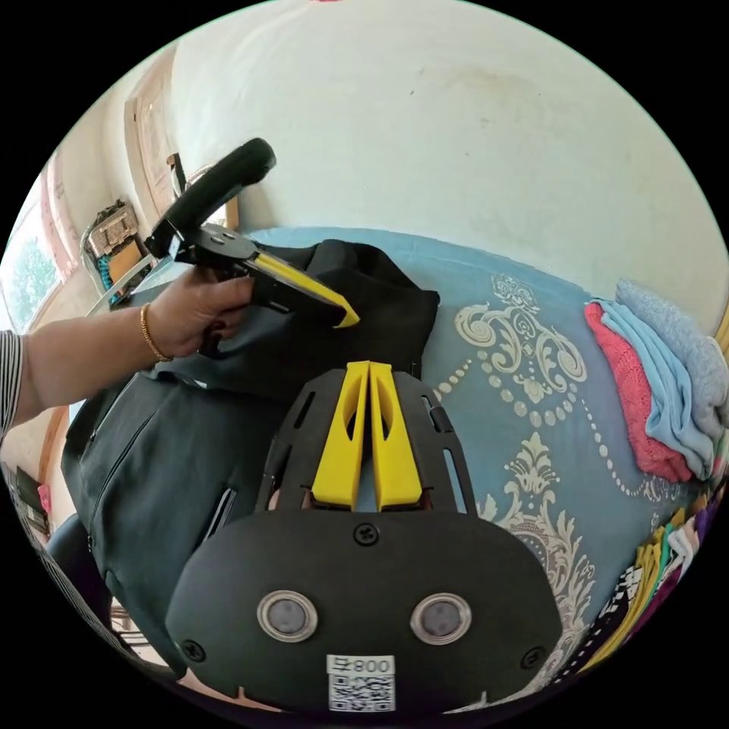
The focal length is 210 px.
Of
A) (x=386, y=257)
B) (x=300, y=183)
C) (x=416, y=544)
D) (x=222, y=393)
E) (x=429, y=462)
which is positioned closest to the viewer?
(x=416, y=544)

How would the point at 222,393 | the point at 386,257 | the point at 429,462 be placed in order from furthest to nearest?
the point at 386,257
the point at 222,393
the point at 429,462

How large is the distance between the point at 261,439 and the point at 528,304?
1.584 ft

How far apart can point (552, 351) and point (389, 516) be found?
0.369 metres

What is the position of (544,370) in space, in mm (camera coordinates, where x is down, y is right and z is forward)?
(0, 256, 243)

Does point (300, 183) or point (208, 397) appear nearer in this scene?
point (208, 397)

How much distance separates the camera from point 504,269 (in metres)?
0.401

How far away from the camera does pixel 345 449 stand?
0.236ft

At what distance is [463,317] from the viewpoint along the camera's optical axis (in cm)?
30.8

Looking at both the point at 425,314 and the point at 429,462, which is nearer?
the point at 429,462

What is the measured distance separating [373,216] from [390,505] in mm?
675

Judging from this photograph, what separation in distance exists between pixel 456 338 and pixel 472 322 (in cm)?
5.0

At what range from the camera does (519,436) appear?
19.6cm

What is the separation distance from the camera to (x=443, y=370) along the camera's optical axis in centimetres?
25.4

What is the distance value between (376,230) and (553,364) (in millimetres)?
538

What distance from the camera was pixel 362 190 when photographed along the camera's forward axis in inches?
18.72

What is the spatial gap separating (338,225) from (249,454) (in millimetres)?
672

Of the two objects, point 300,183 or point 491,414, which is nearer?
point 491,414

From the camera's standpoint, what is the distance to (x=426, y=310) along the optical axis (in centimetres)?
28.3

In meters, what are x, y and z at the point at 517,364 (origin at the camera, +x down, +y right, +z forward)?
(-0.009, 0.211, 0.252)

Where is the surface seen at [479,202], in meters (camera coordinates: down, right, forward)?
(-0.415, 0.280, 0.383)

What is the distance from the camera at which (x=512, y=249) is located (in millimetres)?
427

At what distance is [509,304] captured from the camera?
1.072 feet
